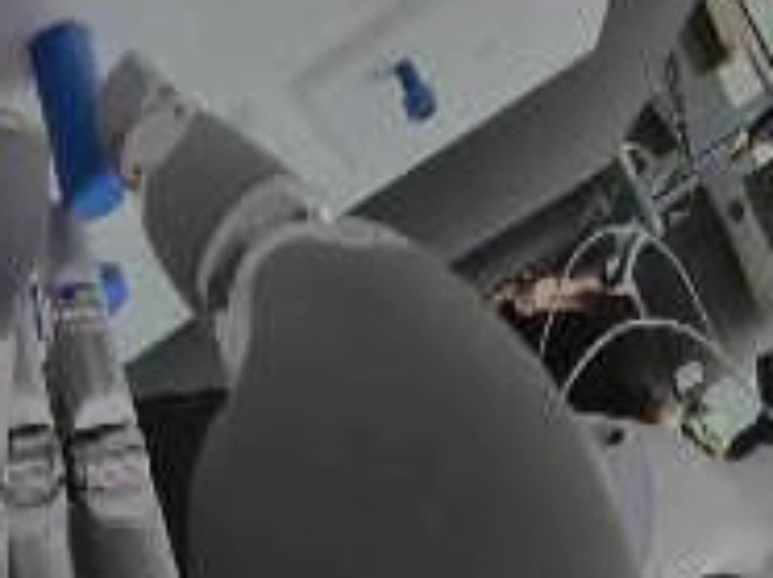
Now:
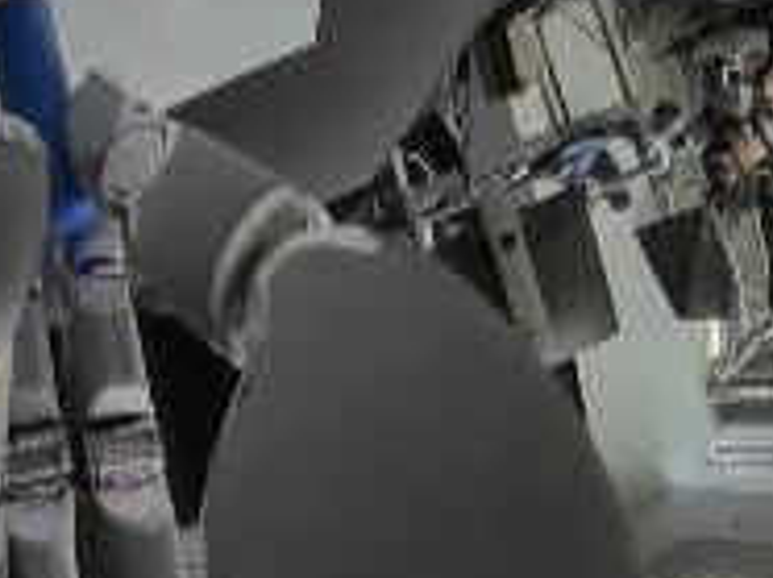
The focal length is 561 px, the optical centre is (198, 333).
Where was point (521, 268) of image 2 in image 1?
[753, 238]
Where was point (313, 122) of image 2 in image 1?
[584, 109]
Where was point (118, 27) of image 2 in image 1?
[510, 53]
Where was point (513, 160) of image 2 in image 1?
[731, 129]
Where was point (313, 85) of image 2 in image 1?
[589, 79]
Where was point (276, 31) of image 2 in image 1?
[578, 45]
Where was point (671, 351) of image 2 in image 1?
out of view
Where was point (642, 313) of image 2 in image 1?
out of view
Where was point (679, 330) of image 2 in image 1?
out of view
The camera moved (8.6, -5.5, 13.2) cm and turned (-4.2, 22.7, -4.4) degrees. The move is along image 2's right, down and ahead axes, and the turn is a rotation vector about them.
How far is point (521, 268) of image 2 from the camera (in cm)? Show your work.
In image 1: (753, 238)
Lens distortion: too large to triangulate
Depth by eye ≈ 105.3 cm
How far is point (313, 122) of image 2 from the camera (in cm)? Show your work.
In image 1: (584, 109)
Lens distortion: too large to triangulate
Depth by eye ≈ 32.2 cm
